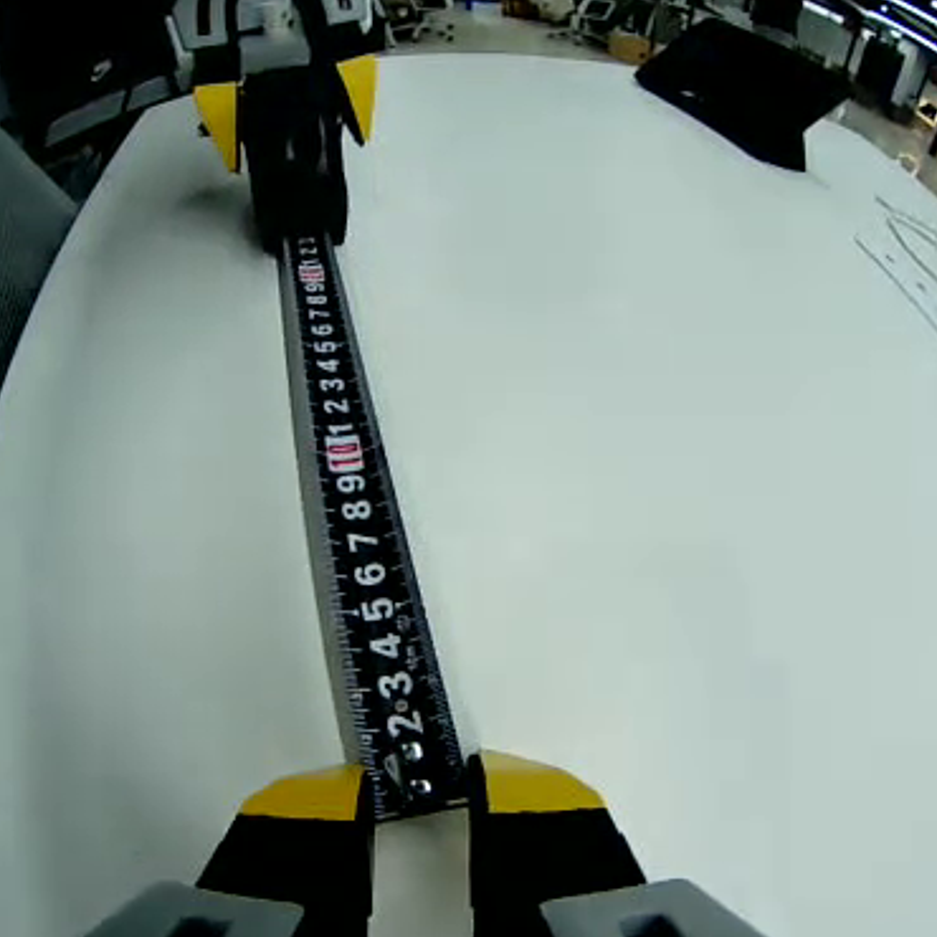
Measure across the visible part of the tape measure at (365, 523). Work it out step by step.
Physical size: about 2.7 cm
Edges: (309, 538), (399, 515)
Size in pixels = sqrt((399 - 309)^2 + (538 - 515)^2) = 93 px
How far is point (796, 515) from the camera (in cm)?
15.9
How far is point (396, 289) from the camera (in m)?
0.22
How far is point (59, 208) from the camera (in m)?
0.29
